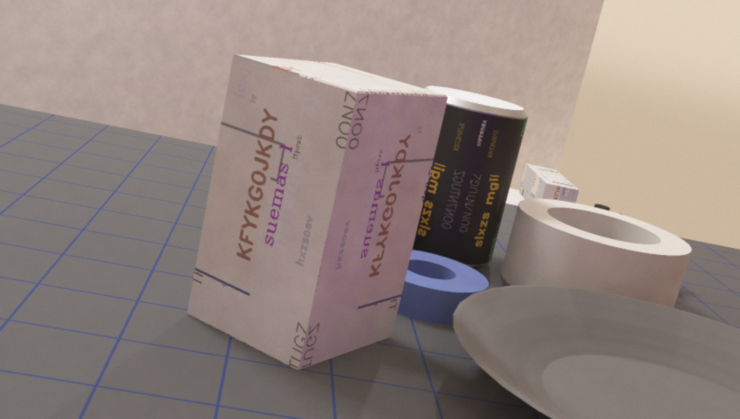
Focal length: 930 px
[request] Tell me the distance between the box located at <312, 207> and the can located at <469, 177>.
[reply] 220 mm
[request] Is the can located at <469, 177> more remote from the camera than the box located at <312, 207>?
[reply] yes
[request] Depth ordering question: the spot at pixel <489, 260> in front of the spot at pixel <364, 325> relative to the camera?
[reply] no
